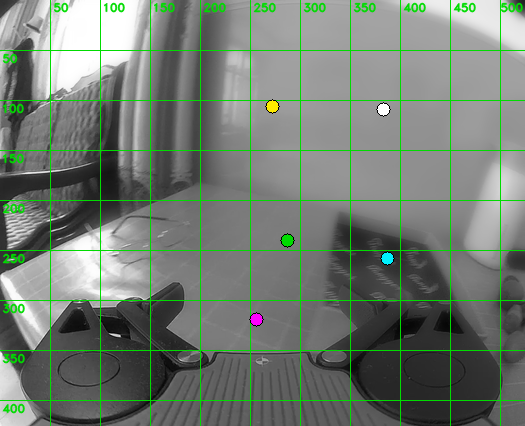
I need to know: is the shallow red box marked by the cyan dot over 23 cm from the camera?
Yes

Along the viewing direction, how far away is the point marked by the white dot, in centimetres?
45.0 cm

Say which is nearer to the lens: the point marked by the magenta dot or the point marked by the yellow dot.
The point marked by the magenta dot

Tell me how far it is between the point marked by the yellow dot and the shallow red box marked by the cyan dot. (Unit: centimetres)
43.1 cm

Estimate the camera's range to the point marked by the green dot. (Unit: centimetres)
38.8 cm

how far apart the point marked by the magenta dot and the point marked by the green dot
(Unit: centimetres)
18.2 cm

